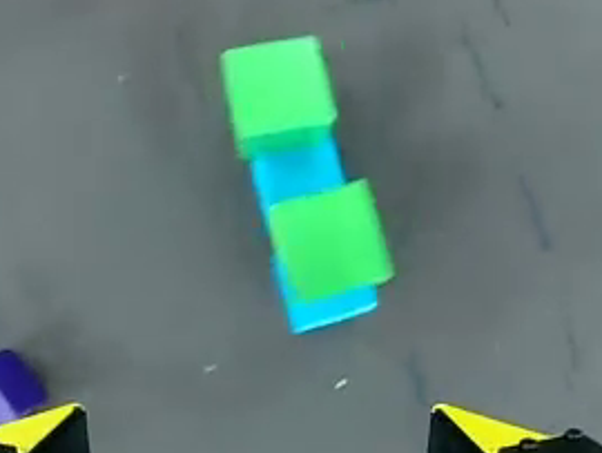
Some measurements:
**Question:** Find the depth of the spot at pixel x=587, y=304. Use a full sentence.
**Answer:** The distance between the camera and the spot at pixel x=587, y=304 comes out to 19.8 centimetres.

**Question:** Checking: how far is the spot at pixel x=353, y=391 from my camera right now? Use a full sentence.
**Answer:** The spot at pixel x=353, y=391 appears at a camera distance of 18.6 centimetres.

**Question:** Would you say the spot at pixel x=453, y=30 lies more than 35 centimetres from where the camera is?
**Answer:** no

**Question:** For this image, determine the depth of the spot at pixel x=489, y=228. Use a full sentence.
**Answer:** The distance from the camera to the spot at pixel x=489, y=228 is 19.8 centimetres.

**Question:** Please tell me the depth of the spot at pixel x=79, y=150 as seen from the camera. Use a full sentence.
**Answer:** The camera is separated from the spot at pixel x=79, y=150 by 18.8 centimetres.

